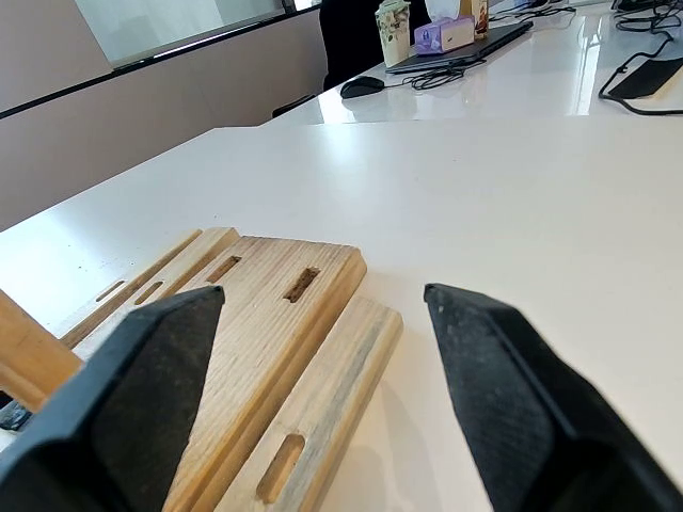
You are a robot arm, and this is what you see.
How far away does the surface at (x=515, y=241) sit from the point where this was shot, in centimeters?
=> about 24.6 centimeters
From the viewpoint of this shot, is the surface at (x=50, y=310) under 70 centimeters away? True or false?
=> true
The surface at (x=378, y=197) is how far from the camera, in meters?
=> about 0.355 meters
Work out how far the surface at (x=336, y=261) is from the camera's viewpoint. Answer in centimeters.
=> about 23.9 centimeters
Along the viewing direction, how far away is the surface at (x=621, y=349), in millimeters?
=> about 165 millimeters
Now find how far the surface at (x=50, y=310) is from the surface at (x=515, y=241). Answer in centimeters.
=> about 46.5 centimeters
